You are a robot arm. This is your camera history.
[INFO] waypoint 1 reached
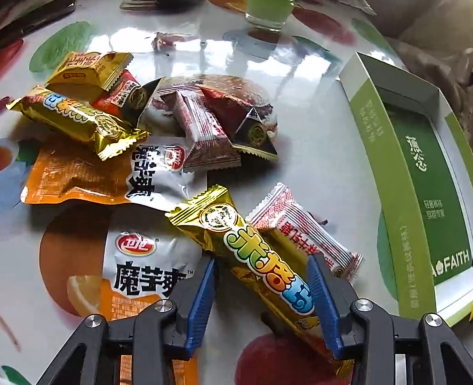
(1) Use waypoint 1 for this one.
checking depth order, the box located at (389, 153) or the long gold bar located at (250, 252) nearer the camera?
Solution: long gold bar
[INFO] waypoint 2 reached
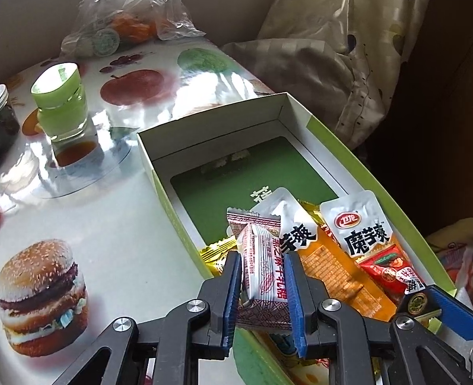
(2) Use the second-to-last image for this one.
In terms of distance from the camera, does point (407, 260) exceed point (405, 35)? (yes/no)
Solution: No
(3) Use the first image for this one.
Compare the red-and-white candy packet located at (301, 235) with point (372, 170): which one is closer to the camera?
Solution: red-and-white candy packet located at (301, 235)
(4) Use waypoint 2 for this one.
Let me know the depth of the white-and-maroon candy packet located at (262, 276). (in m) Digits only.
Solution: 0.110
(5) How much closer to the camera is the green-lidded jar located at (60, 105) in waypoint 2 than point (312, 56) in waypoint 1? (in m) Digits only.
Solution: 0.050
